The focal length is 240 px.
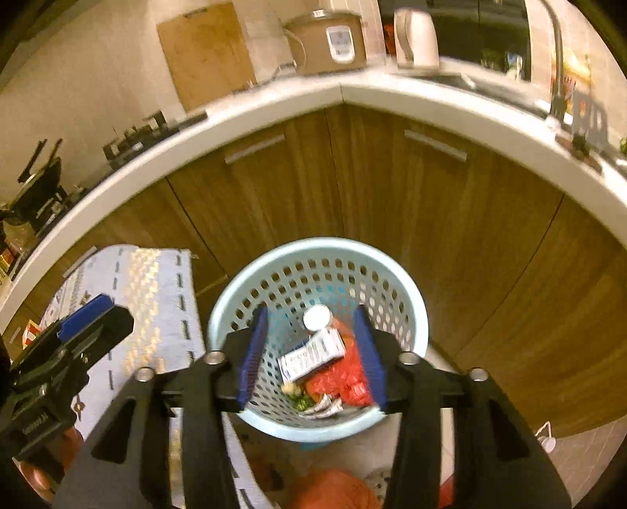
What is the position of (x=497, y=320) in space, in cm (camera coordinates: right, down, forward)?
(42.3, 15.2, 42.3)

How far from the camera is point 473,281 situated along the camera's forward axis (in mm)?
457

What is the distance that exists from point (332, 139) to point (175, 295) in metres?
0.52

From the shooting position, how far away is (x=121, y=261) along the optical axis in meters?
0.32

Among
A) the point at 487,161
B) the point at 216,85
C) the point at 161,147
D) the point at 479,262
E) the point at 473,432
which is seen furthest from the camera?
the point at 216,85

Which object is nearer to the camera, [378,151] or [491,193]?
[491,193]

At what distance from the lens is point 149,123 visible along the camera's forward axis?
0.54 metres

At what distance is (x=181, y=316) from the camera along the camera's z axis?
248mm

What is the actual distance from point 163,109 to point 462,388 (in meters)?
1.11

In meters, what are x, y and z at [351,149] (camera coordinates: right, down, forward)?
(0.103, -0.288, 0.619)

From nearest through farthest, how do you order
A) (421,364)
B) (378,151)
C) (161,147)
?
(421,364), (161,147), (378,151)

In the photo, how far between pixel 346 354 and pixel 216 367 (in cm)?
33.0

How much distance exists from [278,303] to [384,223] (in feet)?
1.37

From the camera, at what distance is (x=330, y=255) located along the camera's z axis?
36.2 cm

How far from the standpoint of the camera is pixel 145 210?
0.42m

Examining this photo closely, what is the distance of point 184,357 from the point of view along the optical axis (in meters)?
0.21

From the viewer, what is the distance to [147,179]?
1.251 feet

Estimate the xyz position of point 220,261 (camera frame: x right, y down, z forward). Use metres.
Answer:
(-0.248, 0.018, 0.613)

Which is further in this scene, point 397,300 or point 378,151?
point 378,151

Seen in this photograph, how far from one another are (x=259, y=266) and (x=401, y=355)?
0.968 feet

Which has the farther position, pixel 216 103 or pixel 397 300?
pixel 216 103

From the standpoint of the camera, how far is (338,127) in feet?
1.83

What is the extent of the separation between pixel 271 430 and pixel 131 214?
0.49m
